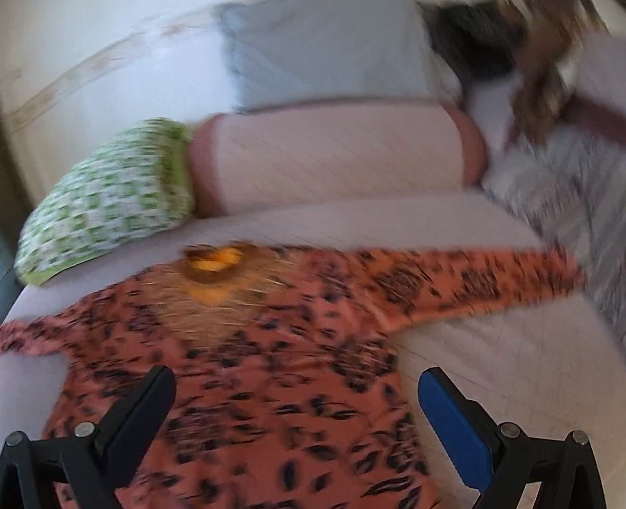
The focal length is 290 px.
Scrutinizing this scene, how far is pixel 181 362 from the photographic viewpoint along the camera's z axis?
0.338 metres

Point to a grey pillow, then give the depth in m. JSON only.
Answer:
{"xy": [322, 50], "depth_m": 0.639}

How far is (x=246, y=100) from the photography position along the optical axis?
0.702 m

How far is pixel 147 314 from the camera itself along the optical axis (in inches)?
16.08

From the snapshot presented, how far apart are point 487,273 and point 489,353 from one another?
0.524 feet

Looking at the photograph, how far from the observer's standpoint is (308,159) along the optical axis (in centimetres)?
66.1

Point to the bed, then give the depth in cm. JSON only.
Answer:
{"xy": [502, 364], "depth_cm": 30.0}

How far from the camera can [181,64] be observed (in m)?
0.719

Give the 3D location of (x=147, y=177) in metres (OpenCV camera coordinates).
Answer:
(-0.363, -0.179, 0.556)

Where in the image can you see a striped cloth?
(622, 241)

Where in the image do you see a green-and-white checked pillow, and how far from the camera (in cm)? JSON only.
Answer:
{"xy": [109, 202], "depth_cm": 52.0}

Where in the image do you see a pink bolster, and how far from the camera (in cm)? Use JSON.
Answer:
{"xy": [327, 155], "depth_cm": 66.1}

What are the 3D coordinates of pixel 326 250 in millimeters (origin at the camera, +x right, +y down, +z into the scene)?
(22, -7, 493)

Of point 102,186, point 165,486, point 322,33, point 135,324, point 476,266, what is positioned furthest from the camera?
point 322,33

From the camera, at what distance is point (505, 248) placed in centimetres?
49.0

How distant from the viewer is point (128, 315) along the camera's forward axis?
40.6 cm

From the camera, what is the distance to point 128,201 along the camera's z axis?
53.2 cm

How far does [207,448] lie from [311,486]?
0.115m

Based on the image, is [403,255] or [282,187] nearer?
[403,255]

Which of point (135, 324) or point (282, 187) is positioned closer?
point (135, 324)

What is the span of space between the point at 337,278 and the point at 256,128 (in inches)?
18.43

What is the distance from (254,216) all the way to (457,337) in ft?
1.649
